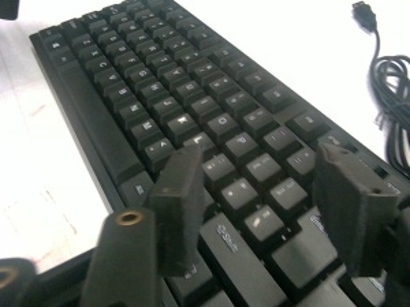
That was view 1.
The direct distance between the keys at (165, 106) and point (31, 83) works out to 13.1 centimetres.
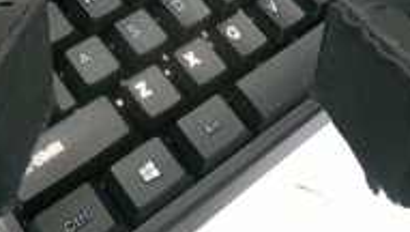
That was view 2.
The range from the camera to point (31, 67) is 9.0 centimetres.
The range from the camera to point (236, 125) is 14.4 centimetres.
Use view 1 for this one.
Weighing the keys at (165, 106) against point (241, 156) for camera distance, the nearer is point (241, 156).
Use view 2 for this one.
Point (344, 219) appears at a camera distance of 15.8 centimetres.
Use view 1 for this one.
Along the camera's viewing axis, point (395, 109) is 17.9 centimetres out.
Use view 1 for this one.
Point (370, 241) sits 7.0 centimetres from the camera.
